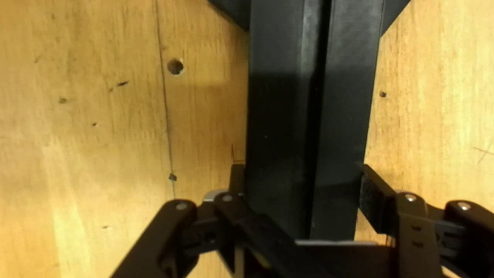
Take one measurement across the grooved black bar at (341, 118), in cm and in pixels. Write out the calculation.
Actual span ≈ 2.5 cm
Edges: (321, 116), (368, 121)
Span in the image = √((368 − 321)² + (121 − 116)²) = 47 px
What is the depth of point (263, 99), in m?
0.14
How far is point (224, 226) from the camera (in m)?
0.11
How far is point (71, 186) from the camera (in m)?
0.18
